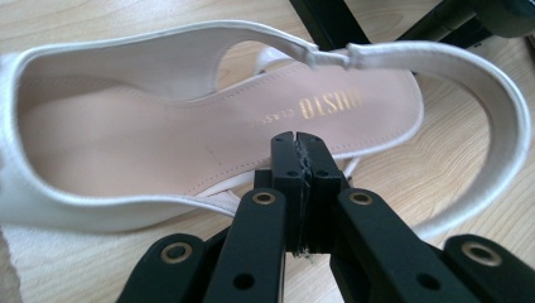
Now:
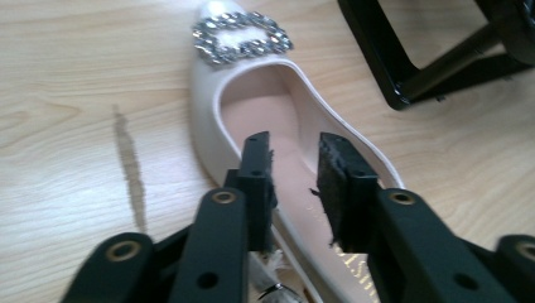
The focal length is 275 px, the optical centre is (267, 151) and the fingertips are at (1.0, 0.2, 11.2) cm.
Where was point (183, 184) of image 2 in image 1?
[78, 258]
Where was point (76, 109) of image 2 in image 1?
out of view
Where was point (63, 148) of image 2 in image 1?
out of view
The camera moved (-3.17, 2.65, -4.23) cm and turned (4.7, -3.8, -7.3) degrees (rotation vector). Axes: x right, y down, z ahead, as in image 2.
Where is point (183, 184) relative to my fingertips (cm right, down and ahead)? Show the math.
In image 1: (78, 258)
Lens distortion: small
Corrected for the turn = (78, 258) rotated by (-4.7, 3.8, 7.3) degrees = (85, 256)
Parallax in x = 85 - 183 = -98 px
Pixels from centre = 85 - 267 = -182 px
Depth = (focal length × move right - pixels from centre × move ahead) / parallax = (275 × (-3.17) - (-182) × (-4.23)) / (-98) = (-871.75 - 769.86) / (-98) = -1641.61 / (-98) = 16.8 cm
Right of the camera = (x - centre x) × depth / focal length = (183 - 267) × 16.8 / 275 = -5.1 cm
Down from the camera = (y - centre y) × depth / focal length = (184 - 151) × 16.8 / 275 = 2.0 cm
From the fingertips = (right, down, depth) - fingertips = (-5.1, 2.0, 16.8) - (1.0, 0.2, 11.2) = (-6.1, 1.8, 5.6) cm
Between the fingers? no
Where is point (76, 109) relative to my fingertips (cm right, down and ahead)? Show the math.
In image 1: out of view, so can't triangulate
Depth ≈ 16.0 cm
Right of the camera ≈ -11.3 cm
Down from the camera ≈ -2.5 cm
From the fingertips = (right, down, depth) - fingertips = (-11.3, -2.5, 16.0) - (1.0, 0.2, 11.2) = (-12.3, -2.7, 4.8) cm
Between the fingers? no
